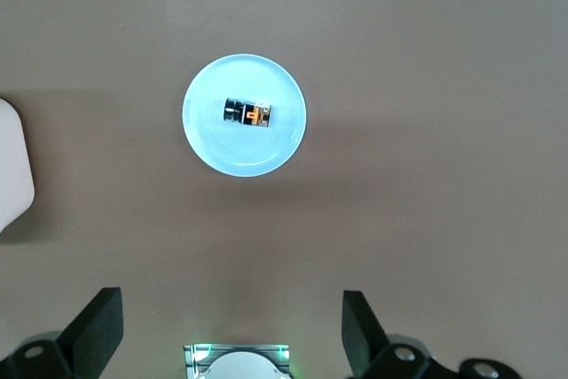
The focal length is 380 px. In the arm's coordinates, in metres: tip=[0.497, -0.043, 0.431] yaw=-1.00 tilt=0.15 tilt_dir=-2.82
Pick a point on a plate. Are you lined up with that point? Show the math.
Plate: at (215, 136)
Going straight down, the gripper lands at: (260, 129)
Offset right in the image ≈ -0.072 m
Offset up in the image ≈ -0.010 m
Image right, in the arm's axes = (cos(yaw), sin(yaw)) = (cos(-1.00), sin(-1.00)) = (0.540, -0.841)
Image up, in the arm's axes = (-sin(yaw), cos(yaw)) = (0.841, 0.540)
Move = offset right × image right + offset up × image up = -0.072 × (0.540, -0.841) + (-0.010) × (0.841, 0.540) = (-0.047, 0.055) m
Goal = tip + move = (0.497, -0.043) + (-0.047, 0.055) = (0.450, 0.012) m
Length of the move = √((-0.047)² + 0.055²) = 0.072 m
Lined up (within 0.02 m)? 0.072 ≥ 0.02, so no
